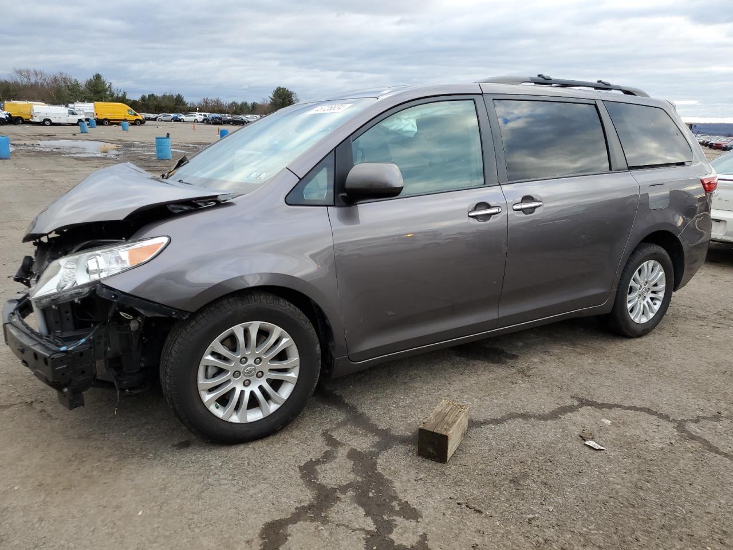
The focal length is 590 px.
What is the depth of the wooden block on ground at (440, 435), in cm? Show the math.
Edges: (456, 402), (428, 459)
Real size ≈ 31.3 cm
Size in the image = √((456 - 428)² + (459 - 402)²) = 64 px
Distance = focal length · real size / size in the image = 590 · 31.3 / 64 = 288.5 cm
